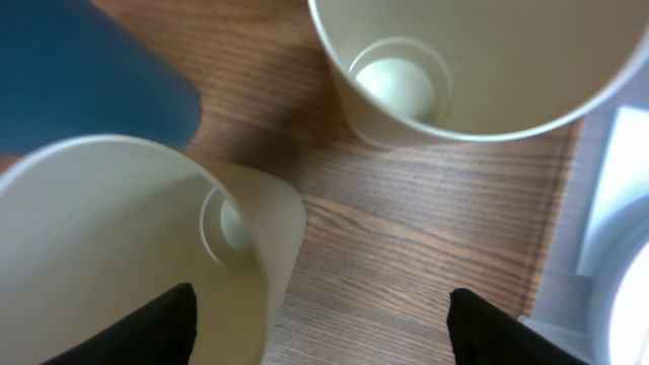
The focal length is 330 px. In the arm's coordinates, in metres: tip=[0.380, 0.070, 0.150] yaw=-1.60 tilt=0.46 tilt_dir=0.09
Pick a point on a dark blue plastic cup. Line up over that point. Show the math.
Dark blue plastic cup: at (82, 82)
Spot straight below the gripper: (335, 228)
Gap right in the image ~ -0.101 m
Gap up in the image ~ 0.073 m
Image right, in the arm's axes = (cos(yaw), sin(yaw)) = (cos(-1.60), sin(-1.60)) = (-0.029, -1.000)
Image up, in the arm's axes = (-sin(yaw), cos(yaw)) = (1.000, -0.029)
Move = gap right * image right + gap up * image up = -0.101 * (-0.029, -1.000) + 0.073 * (1.000, -0.029) = (0.076, 0.099) m
Goal = tip + move = (0.380, 0.070) + (0.076, 0.099) = (0.456, 0.169) m
Distance to move = sqrt(0.076**2 + 0.099**2) = 0.125 m
Already lined up (within 0.02 m)? 0.125 >= 0.02, so no
